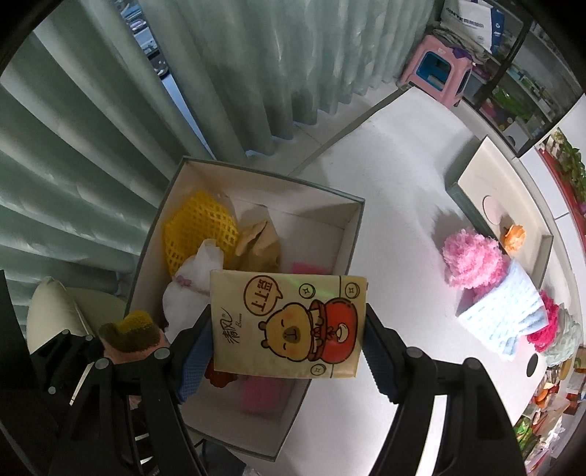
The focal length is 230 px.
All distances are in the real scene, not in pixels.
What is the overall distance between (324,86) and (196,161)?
857mm

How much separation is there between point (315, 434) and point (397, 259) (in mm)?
269

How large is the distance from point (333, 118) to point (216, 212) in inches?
37.38

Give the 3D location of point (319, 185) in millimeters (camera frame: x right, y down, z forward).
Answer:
(30, -58, 199)

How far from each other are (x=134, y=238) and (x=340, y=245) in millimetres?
803

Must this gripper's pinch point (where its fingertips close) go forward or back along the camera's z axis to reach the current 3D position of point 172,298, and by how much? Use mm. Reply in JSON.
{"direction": "forward", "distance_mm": 80}

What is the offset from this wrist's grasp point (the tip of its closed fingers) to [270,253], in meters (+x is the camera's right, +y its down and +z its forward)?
(-0.020, -0.032, 0.135)

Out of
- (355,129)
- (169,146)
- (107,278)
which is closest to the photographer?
(355,129)

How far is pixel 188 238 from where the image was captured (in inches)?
9.55

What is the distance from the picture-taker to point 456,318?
0.251m

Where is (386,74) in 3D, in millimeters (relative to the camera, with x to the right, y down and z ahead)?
(566, -997, 900)

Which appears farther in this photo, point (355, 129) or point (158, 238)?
point (355, 129)

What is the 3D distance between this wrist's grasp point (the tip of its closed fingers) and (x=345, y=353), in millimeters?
46

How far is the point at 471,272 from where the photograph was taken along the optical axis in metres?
0.208

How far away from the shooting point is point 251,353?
0.094 metres

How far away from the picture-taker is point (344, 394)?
244mm

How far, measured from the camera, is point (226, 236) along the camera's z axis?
268 mm

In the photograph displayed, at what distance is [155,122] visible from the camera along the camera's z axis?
0.465 meters

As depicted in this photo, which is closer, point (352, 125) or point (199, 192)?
point (199, 192)

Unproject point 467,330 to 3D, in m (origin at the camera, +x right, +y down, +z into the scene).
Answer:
(0.275, 0.124, 0.245)

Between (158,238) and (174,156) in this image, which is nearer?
(158,238)

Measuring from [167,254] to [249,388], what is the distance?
7.31 inches

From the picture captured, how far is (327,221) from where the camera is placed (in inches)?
10.88

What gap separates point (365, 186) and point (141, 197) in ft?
2.267

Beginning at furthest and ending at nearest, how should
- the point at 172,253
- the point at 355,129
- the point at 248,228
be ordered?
1. the point at 355,129
2. the point at 248,228
3. the point at 172,253

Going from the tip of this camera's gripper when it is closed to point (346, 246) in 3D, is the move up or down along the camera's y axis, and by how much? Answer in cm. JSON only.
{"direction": "up", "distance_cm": 4.0}

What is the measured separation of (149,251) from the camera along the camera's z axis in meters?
0.206
